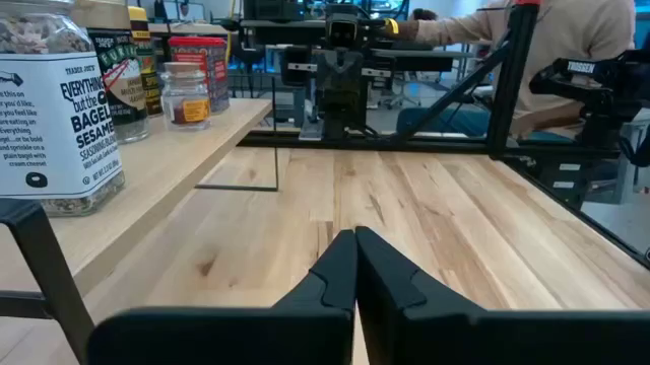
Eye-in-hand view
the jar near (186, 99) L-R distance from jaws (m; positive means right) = -0.142
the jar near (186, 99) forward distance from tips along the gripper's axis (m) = 0.215
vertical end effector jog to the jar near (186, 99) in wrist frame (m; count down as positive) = -0.027
